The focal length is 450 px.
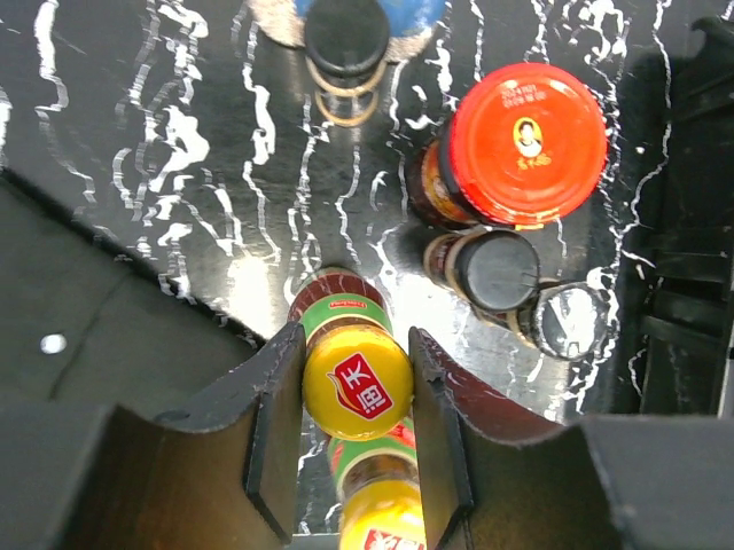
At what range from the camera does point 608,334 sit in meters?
0.334

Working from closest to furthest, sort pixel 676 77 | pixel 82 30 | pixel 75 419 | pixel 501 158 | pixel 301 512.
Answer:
pixel 75 419 < pixel 301 512 < pixel 501 158 < pixel 82 30 < pixel 676 77

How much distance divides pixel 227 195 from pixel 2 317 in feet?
0.520

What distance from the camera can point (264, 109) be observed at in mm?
305

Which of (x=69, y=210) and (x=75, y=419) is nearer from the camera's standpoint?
(x=75, y=419)

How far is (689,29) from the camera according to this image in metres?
0.316

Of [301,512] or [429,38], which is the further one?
[429,38]

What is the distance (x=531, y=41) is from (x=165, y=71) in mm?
253

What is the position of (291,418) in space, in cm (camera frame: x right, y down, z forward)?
(-1.2, 2.2, 7.2)

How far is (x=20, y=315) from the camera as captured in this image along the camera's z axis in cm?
27.7

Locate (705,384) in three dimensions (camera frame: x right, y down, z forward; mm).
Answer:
(207, 65, 272)

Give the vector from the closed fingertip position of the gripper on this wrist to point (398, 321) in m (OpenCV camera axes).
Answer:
(0.024, 0.011, 0.175)

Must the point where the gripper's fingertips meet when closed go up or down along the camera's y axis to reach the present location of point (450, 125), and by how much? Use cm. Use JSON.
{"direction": "up", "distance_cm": 8.5}

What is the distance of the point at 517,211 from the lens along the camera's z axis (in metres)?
0.185

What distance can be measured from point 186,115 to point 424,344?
26.1cm

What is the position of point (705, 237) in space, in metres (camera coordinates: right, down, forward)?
(0.208, -0.026, 0.273)

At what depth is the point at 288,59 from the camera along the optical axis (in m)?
0.303

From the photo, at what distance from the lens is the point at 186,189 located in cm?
30.7

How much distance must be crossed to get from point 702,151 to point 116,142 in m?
0.387

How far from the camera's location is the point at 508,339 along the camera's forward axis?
0.330 meters

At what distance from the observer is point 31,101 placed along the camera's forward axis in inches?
11.66

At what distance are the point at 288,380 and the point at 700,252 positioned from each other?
293 millimetres

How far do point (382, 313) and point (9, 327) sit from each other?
0.252m

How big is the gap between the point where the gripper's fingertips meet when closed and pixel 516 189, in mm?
91

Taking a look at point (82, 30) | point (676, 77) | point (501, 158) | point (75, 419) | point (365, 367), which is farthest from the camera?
point (676, 77)

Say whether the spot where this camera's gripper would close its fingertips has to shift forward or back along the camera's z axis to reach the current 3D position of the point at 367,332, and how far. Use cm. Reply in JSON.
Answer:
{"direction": "back", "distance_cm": 2.1}

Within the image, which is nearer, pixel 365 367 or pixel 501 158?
pixel 365 367
